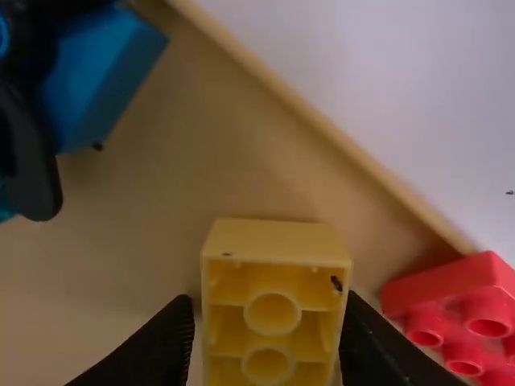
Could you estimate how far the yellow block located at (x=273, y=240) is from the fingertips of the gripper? 0.030 m.
